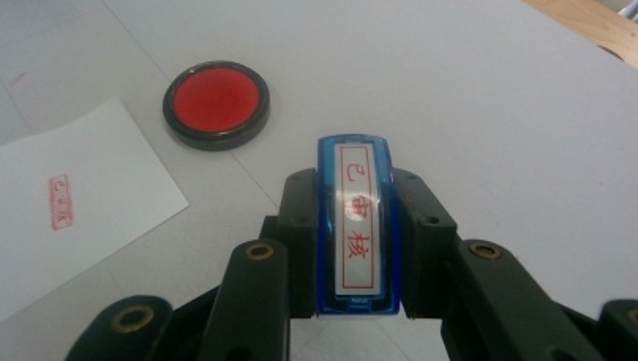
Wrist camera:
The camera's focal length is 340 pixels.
**Camera distance of the point at (425, 133) in centimeters?**
23.5 cm

**The point at (135, 119) — depth in centimeters?**
23.0 cm

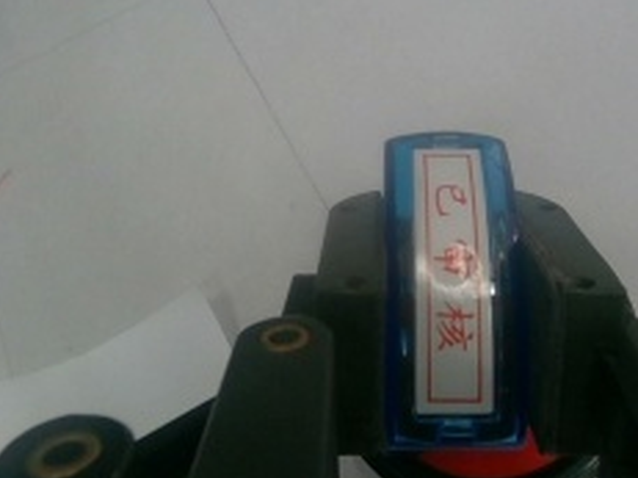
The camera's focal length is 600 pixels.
**Camera distance of the point at (606, 122) in centimeters?**
15.4 cm

**The point at (186, 122) — depth in centimeters?**
18.2 cm

